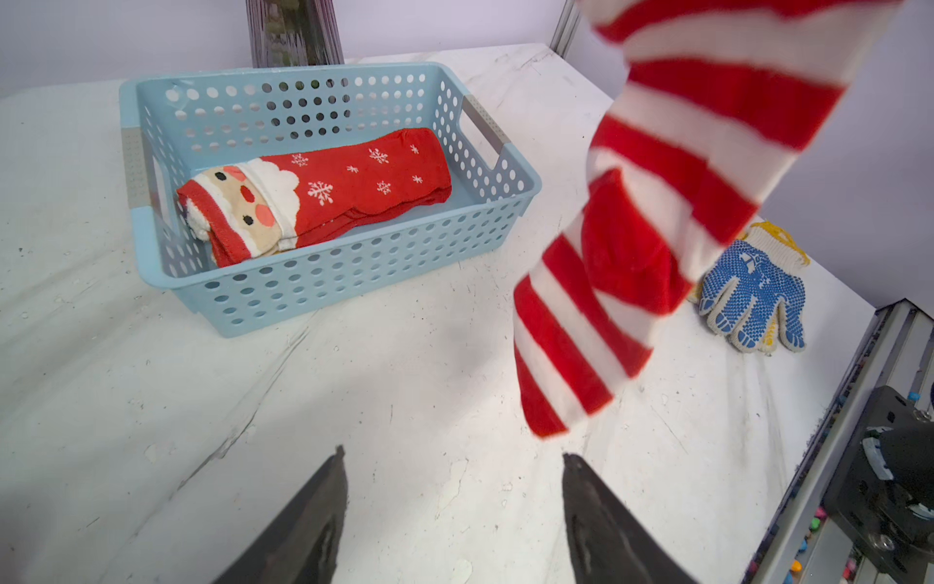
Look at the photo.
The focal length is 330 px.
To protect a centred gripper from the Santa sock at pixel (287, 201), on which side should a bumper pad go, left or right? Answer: left
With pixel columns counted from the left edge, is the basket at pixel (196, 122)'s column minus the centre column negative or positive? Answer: negative
